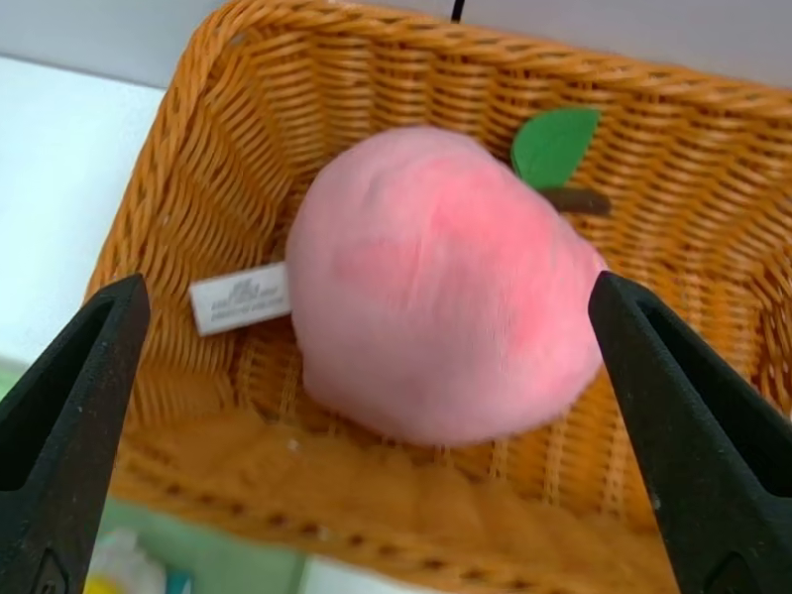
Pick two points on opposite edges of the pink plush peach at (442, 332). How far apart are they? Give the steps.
Real size ≈ 11.2 cm
Endpoints: (438, 445), (451, 132)
Size in pixels = √((451 - 438)² + (445 - 132)²) = 313 px
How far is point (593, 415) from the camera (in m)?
0.280
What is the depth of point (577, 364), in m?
0.215
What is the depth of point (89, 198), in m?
0.341
